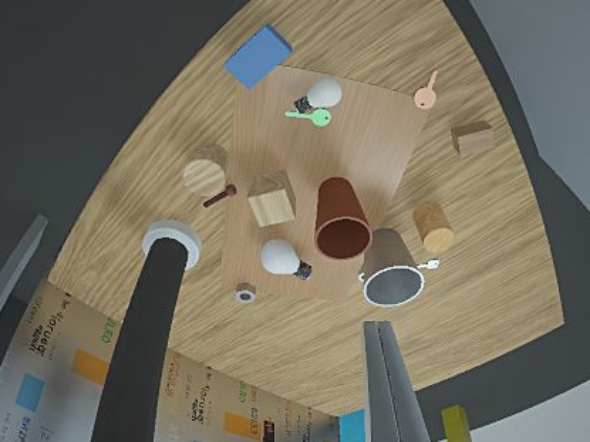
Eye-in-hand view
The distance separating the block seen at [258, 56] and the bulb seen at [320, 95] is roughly 76mm.
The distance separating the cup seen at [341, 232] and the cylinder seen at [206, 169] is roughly 179mm.
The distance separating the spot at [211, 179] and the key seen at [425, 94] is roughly 264mm.
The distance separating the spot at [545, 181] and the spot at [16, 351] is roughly 1712mm.
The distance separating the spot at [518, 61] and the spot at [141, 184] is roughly 970mm.
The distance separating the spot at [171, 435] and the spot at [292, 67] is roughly 694mm.
